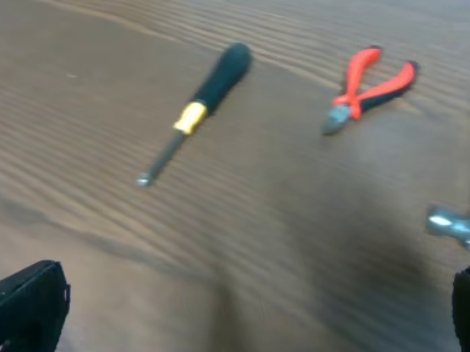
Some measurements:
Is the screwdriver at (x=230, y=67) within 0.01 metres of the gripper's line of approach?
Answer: no
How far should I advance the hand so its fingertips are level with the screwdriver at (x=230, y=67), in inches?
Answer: approximately 9.4 inches
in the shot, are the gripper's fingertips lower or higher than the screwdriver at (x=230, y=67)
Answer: lower
